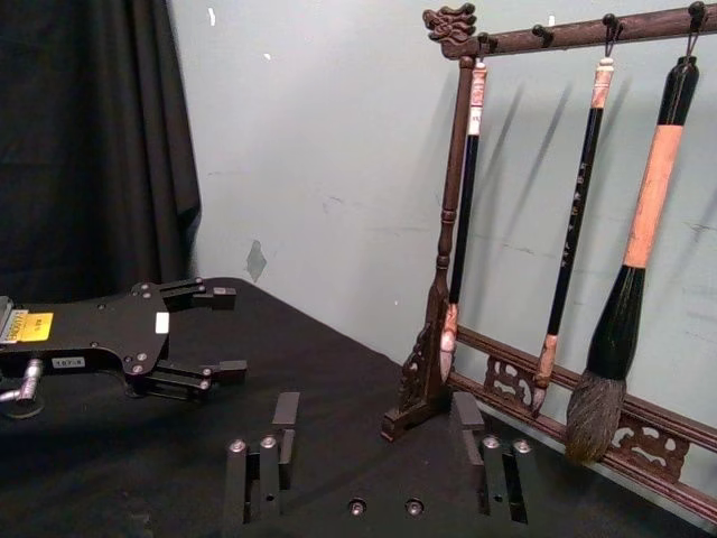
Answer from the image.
Input: Quick check: how far is the spot at pixel (52, 241) from the spot at pixel (235, 207) (centimetres)? A rough figure will do. Write numbers in words.
Output: thirty-eight centimetres
Input: Estimate the distance that separates the spot at pixel (495, 413) and the spot at pixel (478, 391). Answer in centimetres. A rough figure will do. Write numbers in words.
Output: eight centimetres
Input: How far does the spot at pixel (375, 434) lie from the point of view of this shot (centimetres)? A rough figure will do. Write numbers in words.
Output: forty-one centimetres
Input: dist the spot at pixel (234, 430) to the spot at pixel (375, 434) (centimetres)? A rough figure will do. Write numbers in words.
Output: thirteen centimetres
Input: Depth ordering question: the spot at pixel (235, 207) in front of the spot at pixel (495, 413) relative to the camera? Reply YES or NO.
Output: NO
Input: Of the spot at pixel (52, 241) and the spot at pixel (234, 430), which has the smaller depth?
Output: the spot at pixel (234, 430)
